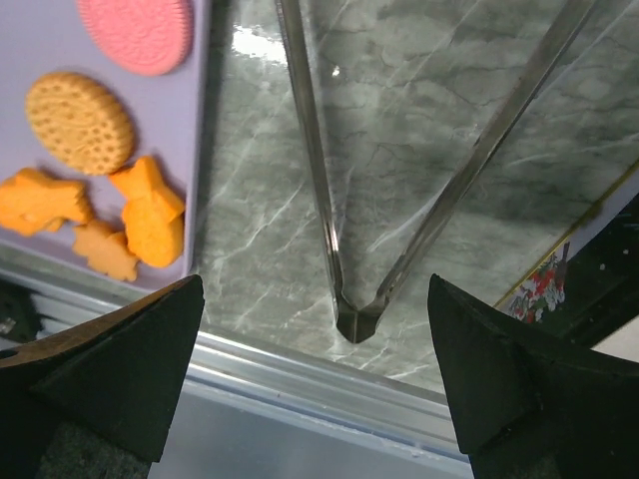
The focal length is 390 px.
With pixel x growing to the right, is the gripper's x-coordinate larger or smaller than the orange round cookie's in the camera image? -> larger
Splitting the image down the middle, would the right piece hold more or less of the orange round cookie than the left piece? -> less
